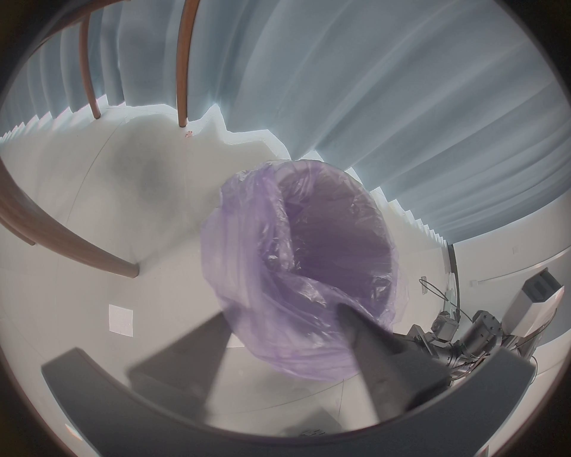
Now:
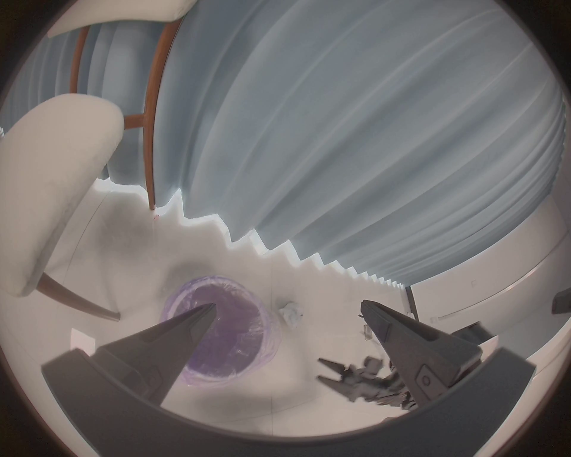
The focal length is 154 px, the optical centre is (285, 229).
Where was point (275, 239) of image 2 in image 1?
[341, 162]
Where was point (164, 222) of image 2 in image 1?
[199, 140]
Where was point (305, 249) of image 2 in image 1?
[370, 179]
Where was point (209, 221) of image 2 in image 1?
[257, 139]
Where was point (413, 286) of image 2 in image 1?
[455, 244]
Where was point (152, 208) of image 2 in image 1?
[182, 124]
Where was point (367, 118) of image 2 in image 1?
out of view
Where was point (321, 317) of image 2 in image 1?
hidden
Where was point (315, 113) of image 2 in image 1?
out of view
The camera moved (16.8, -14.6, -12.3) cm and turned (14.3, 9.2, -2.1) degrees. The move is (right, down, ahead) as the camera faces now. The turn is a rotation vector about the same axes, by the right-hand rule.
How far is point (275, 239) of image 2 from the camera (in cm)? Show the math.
In image 1: (341, 162)
Lens distortion: too large to triangulate
Estimated depth ≈ 67.2 cm
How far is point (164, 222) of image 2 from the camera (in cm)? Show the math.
In image 1: (199, 140)
Lens distortion: too large to triangulate
Estimated depth ≈ 51.5 cm
